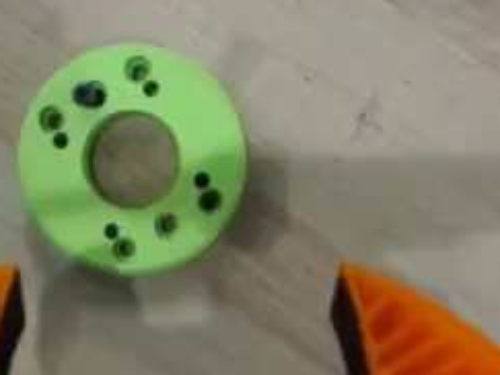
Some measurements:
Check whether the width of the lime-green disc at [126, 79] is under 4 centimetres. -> no
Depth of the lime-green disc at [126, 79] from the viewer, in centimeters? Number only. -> 28.7
